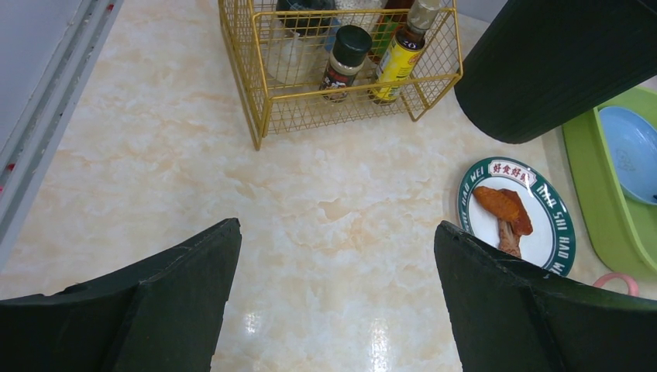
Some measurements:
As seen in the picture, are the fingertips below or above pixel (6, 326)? above
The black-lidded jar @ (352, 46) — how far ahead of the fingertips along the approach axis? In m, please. 0.263
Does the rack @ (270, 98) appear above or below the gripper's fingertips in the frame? above
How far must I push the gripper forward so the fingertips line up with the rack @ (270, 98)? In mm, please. 202
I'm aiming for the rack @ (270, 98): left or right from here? left
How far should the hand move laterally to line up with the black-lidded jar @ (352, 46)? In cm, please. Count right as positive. 1.9
